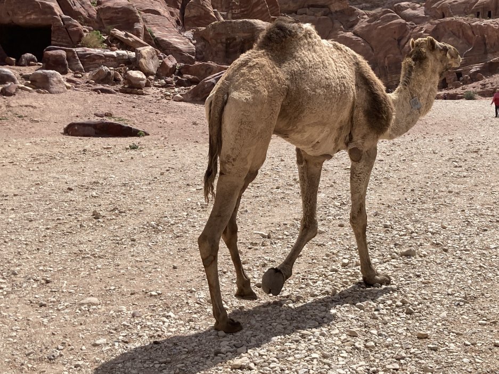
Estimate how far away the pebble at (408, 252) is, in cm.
584.0
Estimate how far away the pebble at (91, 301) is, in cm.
500.4
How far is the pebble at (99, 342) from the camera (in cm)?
423.8
